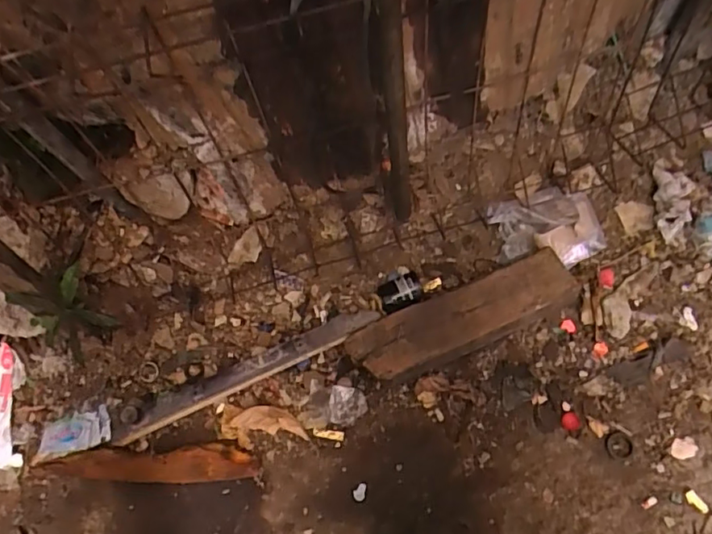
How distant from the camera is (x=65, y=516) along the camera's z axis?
102.0 centimetres

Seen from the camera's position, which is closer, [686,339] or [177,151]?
[177,151]

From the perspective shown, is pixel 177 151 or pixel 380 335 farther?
pixel 380 335

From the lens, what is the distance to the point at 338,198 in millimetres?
1048

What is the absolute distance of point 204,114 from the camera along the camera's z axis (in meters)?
0.83

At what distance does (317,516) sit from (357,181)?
0.63 meters

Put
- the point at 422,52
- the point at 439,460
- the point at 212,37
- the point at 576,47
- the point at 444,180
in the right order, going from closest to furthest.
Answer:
the point at 212,37, the point at 422,52, the point at 576,47, the point at 439,460, the point at 444,180

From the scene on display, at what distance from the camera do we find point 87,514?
1018 millimetres

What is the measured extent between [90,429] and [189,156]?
1.890 feet

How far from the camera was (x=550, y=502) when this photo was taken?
0.97 meters

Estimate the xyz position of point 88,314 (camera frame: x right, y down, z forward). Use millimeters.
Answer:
(-468, 84, 946)

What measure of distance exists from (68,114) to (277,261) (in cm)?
49.4

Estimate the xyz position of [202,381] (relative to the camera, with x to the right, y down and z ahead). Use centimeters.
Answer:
(-30.2, 22.4, 106.9)

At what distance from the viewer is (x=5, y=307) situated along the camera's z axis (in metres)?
1.07

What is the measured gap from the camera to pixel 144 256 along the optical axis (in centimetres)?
104.0

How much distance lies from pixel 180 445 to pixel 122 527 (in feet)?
0.56

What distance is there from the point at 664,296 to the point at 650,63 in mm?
460

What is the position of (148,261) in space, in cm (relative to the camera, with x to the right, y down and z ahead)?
(-40.1, -1.0, 105.0)

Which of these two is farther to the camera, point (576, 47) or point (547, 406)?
point (547, 406)

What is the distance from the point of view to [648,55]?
3.481 feet

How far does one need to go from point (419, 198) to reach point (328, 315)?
308 millimetres

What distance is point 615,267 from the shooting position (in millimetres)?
1128

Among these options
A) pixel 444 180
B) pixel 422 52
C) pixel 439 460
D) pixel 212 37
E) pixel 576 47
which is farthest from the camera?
pixel 444 180
